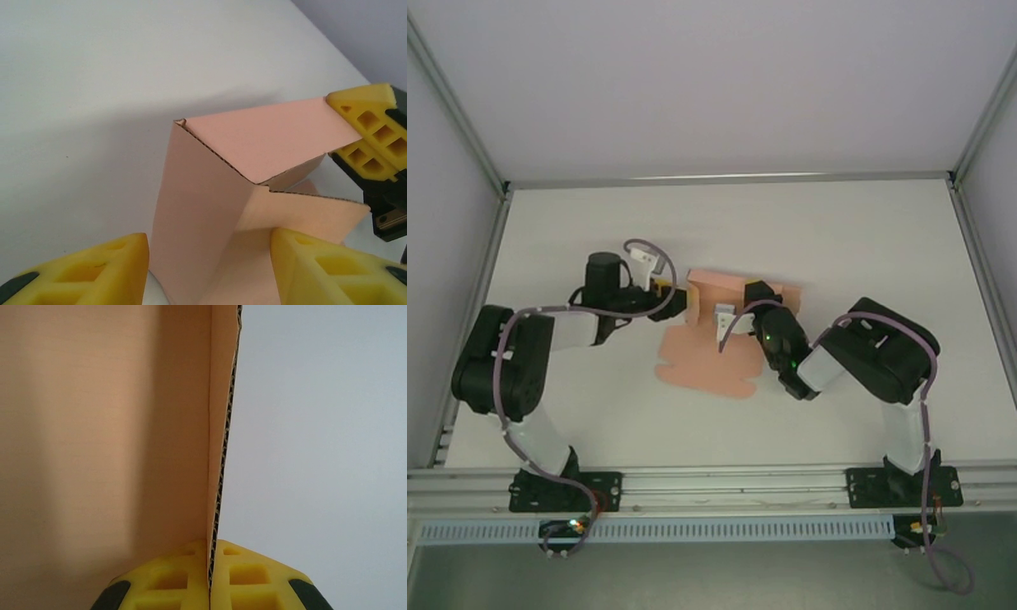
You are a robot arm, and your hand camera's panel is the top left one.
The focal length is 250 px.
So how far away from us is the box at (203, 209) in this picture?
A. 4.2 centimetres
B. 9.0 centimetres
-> B. 9.0 centimetres
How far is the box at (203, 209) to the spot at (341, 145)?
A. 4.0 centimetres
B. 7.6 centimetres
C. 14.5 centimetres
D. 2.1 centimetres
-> B. 7.6 centimetres
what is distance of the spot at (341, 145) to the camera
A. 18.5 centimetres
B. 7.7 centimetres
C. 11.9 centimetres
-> C. 11.9 centimetres
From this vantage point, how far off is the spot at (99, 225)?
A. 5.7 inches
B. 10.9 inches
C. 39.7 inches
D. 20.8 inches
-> A. 5.7 inches
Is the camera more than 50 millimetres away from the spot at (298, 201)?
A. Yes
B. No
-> A. Yes
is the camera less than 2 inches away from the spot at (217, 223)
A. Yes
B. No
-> B. No
